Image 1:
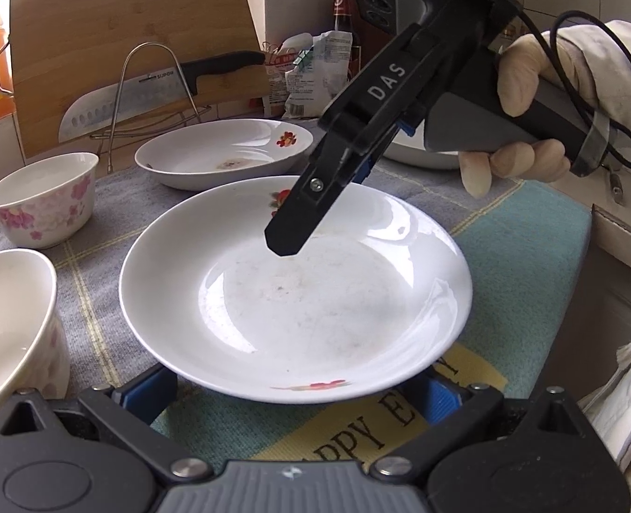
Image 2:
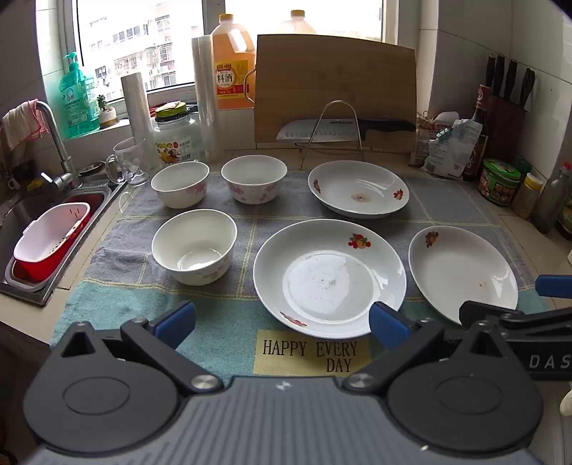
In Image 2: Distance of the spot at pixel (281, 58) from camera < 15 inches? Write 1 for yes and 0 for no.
0
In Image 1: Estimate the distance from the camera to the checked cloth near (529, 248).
About 9.8 inches
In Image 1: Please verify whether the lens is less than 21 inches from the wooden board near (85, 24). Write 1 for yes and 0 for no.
1
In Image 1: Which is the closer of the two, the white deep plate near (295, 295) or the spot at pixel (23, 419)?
The spot at pixel (23, 419)
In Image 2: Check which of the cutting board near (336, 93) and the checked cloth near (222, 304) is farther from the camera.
The cutting board
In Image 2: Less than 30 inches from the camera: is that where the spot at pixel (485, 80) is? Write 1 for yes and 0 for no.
1
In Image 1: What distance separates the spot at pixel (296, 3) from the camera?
About 20.7 inches
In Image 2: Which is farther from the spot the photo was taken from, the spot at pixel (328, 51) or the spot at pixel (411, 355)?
The spot at pixel (328, 51)
